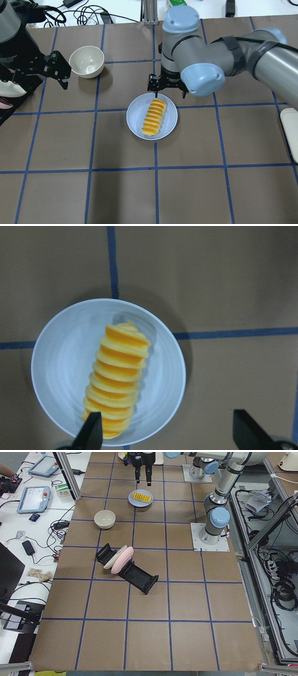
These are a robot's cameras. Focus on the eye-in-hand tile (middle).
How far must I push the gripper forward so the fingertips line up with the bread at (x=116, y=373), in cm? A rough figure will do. 9
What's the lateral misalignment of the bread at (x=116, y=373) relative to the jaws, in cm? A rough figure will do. 5 left
